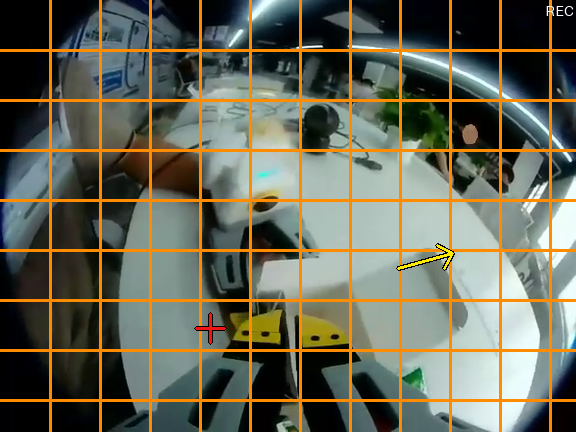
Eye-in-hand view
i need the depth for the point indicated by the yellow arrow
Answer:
~13.5 inches.
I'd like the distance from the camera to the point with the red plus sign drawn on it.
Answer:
~6.2 inches.
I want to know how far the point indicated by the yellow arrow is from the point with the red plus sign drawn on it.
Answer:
~19.7 inches.
